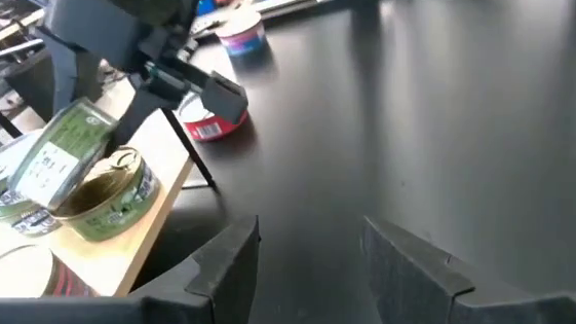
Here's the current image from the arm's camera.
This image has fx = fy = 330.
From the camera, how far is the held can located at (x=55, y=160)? 9.0 inches
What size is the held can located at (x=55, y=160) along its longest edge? 3.2 inches
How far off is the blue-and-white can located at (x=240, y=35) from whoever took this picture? 22.6 inches
